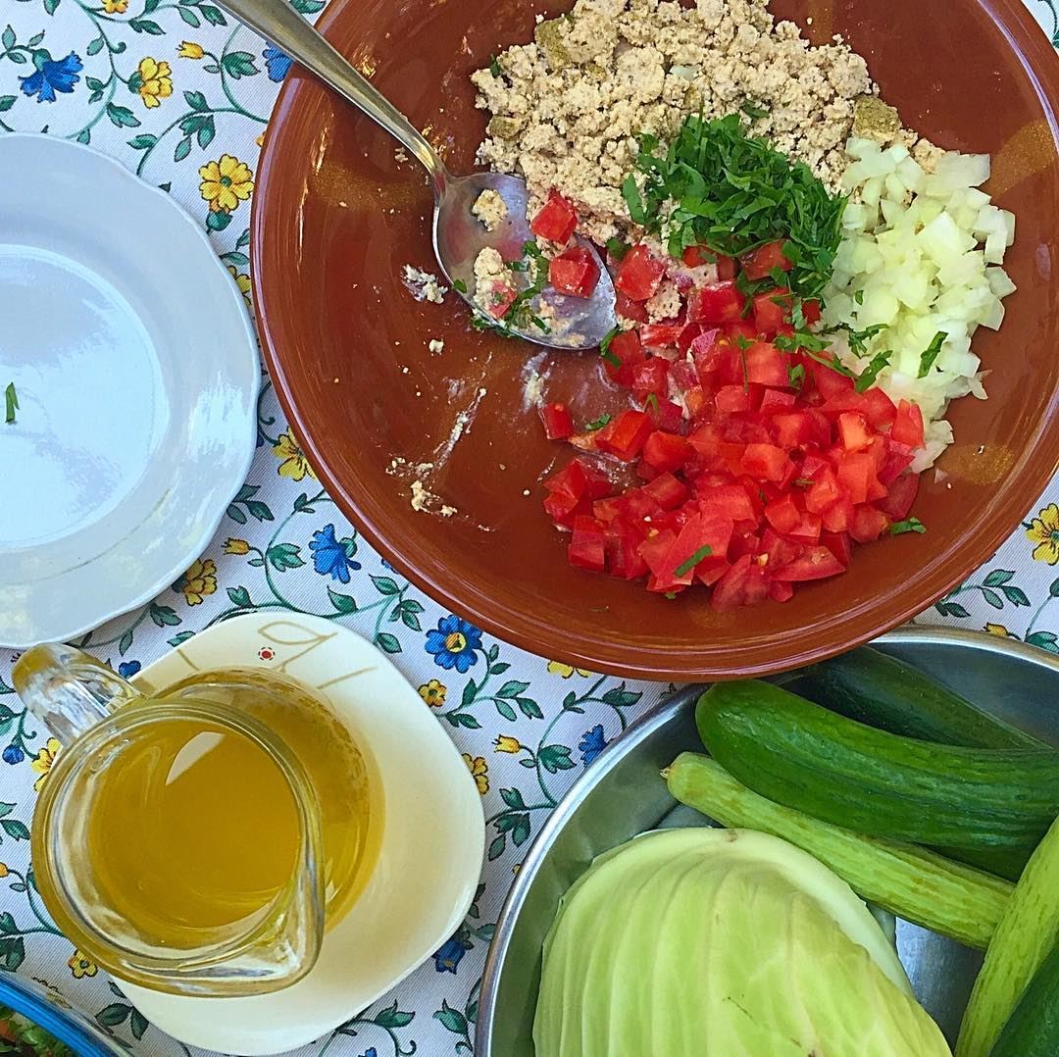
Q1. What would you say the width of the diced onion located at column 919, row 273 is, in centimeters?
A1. 5.3 cm.

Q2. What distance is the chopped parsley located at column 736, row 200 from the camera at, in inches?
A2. 20.5 in.

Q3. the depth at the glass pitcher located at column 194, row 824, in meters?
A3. 0.515 m.

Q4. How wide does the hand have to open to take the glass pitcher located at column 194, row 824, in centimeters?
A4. 10.2 cm.

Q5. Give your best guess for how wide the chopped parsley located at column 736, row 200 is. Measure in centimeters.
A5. 3.8 cm.

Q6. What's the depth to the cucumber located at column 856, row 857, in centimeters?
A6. 53.1 cm.

